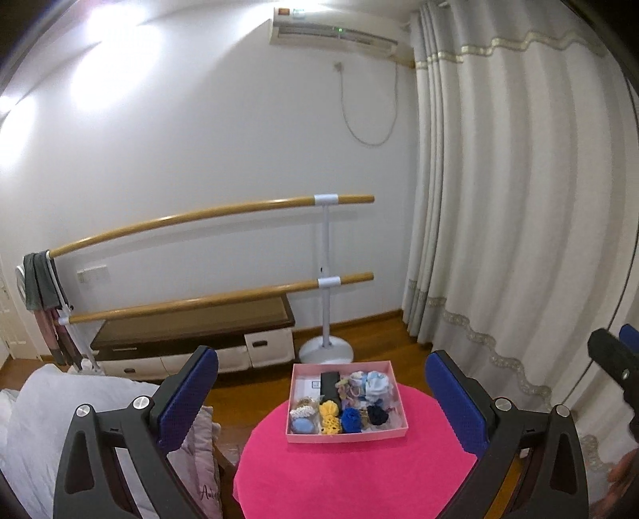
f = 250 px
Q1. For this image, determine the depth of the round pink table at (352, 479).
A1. Approx. 0.44 metres.

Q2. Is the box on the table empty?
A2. No, it holds several items

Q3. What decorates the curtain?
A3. Wavy horizontal trim bands run across the pale curtain.

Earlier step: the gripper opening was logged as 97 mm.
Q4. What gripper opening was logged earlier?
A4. 97 mm

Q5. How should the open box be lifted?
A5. Keep it level, gripping its sides

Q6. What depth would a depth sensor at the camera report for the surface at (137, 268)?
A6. Approx. 1.38 metres.

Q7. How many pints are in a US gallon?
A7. 8 pints

